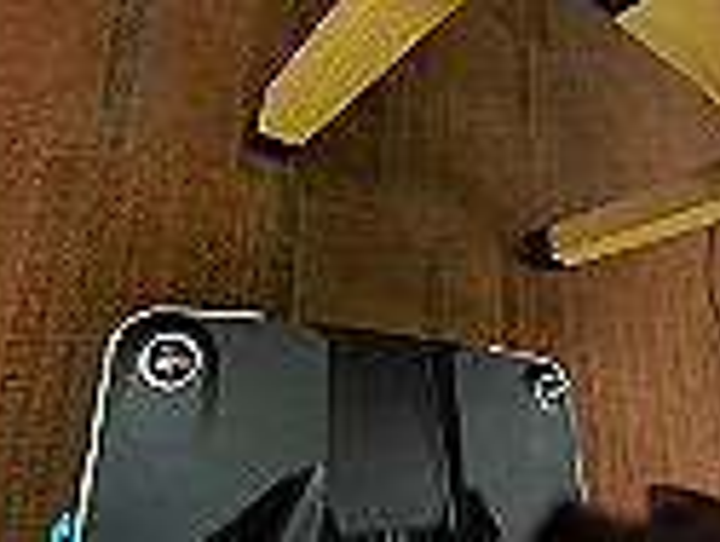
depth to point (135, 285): 80.0 cm
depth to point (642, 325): 141.6 cm
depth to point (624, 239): 105.0 cm
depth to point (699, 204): 90.5 cm
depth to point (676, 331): 149.5 cm
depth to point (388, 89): 113.6 cm
